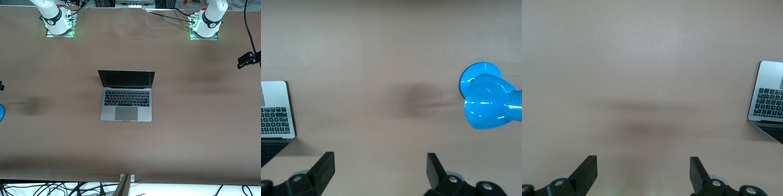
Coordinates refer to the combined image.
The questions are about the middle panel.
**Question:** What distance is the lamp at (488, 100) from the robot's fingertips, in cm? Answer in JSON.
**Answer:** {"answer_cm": 23.9}

